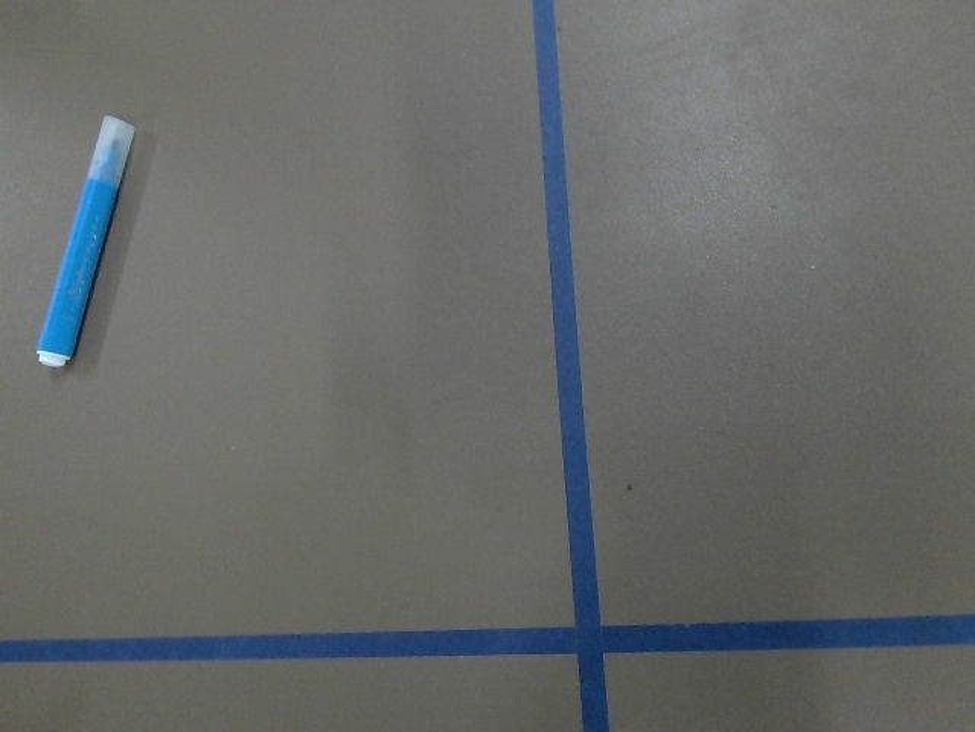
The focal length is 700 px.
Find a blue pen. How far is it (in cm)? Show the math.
Position in the image: (79, 266)
Opposite edges: (50, 366), (122, 121)
Span in the image = √((122 - 50)² + (366 - 121)²) = 255 px
Physical span ≈ 13.5 cm
Distance from the camera = focal length · physical span / span in the image = 700 · 13.5 / 255 = 37.1 cm
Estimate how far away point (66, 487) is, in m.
0.347
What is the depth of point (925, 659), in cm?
24.9
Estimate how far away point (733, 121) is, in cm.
30.6
